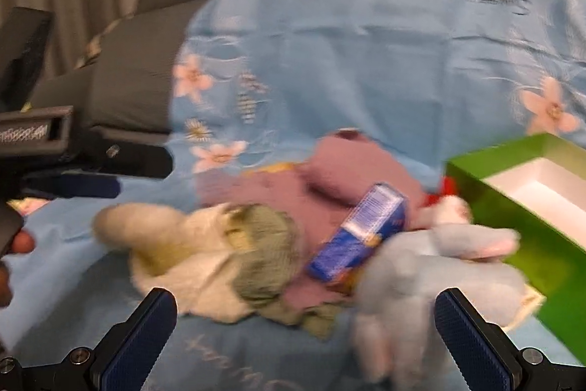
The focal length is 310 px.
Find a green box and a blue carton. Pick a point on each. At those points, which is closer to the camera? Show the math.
Green box: pixel (567, 243), depth ≈ 14.5 cm
Blue carton: pixel (379, 216), depth ≈ 18.9 cm
Compare the depths: 14.5 < 18.9
Closer to the camera: green box
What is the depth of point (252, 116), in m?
0.571
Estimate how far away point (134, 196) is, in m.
0.437
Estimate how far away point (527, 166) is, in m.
0.313
